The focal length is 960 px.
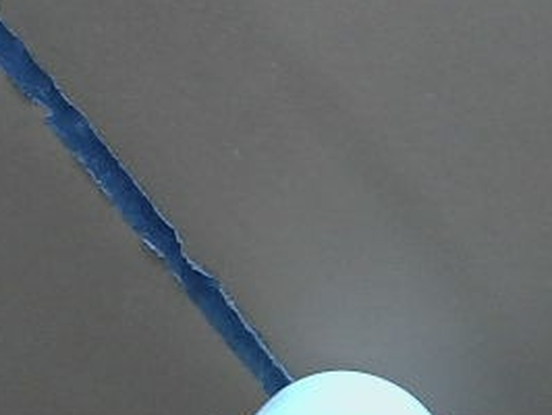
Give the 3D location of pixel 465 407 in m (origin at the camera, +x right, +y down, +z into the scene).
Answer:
(0.052, 0.055, 0.271)

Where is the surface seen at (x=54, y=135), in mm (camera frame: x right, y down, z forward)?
(-64, -21, 273)

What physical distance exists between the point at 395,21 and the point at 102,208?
9.7 cm

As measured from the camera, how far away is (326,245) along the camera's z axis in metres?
0.270

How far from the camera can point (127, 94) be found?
27.0 centimetres

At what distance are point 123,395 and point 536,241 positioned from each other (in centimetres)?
12.4

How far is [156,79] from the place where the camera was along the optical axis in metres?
0.269

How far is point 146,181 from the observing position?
27.2cm

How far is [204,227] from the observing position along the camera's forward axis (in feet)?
0.891

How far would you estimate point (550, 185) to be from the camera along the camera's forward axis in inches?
10.37

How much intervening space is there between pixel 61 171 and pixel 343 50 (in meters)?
0.087

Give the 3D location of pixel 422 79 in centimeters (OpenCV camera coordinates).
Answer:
(3.9, -3.4, 26.3)

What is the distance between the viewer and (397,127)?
265 mm

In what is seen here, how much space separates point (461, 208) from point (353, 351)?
50mm

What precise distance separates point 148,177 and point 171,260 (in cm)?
2.5

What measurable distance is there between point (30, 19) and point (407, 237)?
12.3cm

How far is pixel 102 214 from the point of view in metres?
0.274

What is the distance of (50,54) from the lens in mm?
270
